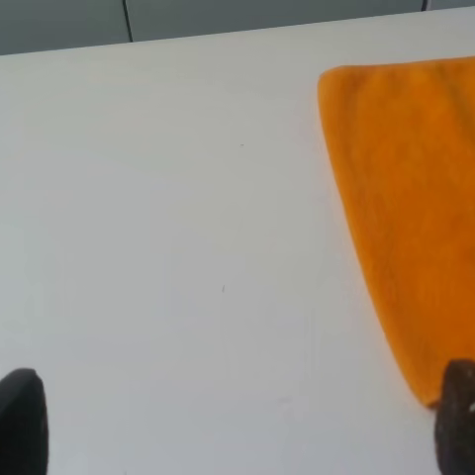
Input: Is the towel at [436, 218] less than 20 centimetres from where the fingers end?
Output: No.
